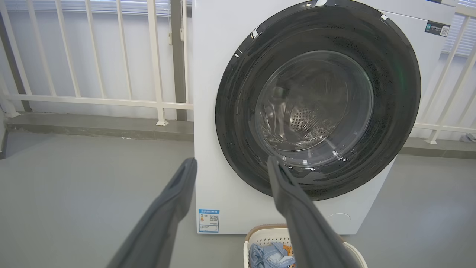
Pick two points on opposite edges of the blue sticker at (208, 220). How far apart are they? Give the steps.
Physical size: about 6.3 cm
Endpoints: (198, 220), (218, 221)
Size in pixels = sqrt((218 - 198)^2 + (221 - 220)^2) = 20 px
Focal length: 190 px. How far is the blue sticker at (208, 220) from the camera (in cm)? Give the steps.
Depth = focal length * physical size / size in pixels = 190 * 6.3 / 20 = 59.9 cm
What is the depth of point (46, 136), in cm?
114.8
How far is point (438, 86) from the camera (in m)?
1.140
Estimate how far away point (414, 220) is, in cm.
72.9
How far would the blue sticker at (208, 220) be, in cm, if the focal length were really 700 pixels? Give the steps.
Depth = focal length * physical size / size in pixels = 700 * 6.3 / 20 = 220.5 cm
